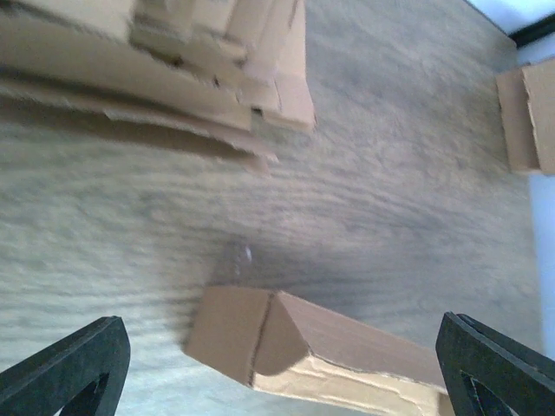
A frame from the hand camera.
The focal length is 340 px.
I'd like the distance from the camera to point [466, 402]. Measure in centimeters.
8.1 centimeters

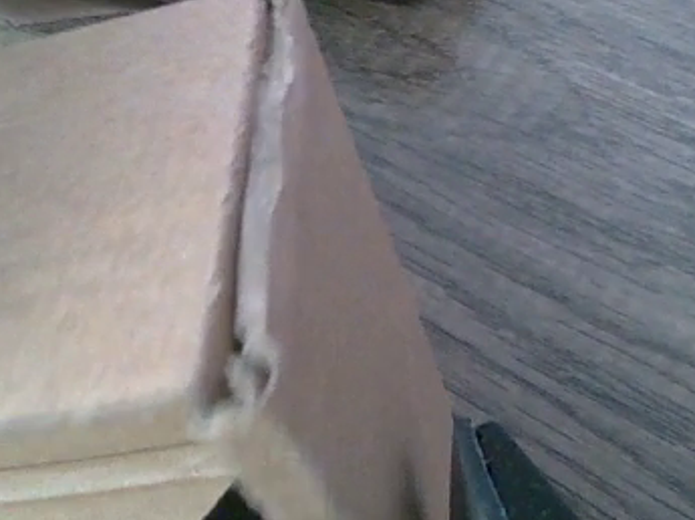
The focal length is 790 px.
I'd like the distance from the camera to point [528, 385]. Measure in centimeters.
14.7 centimeters

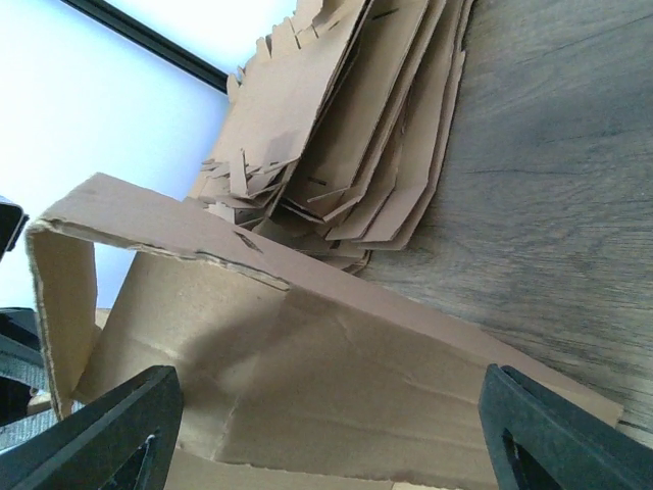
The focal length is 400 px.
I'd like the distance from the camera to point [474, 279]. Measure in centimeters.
27.3 centimeters

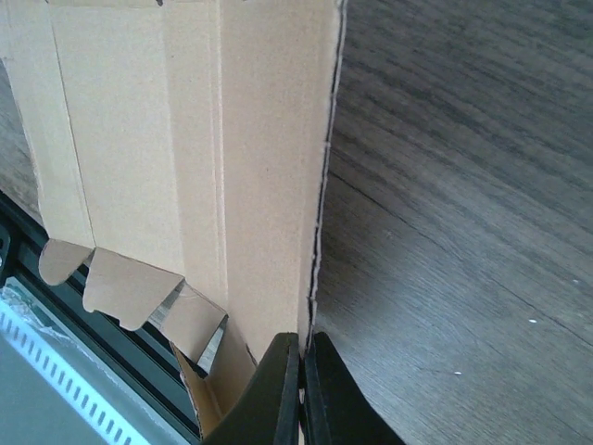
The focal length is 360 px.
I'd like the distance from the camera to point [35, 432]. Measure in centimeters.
35.6 centimeters

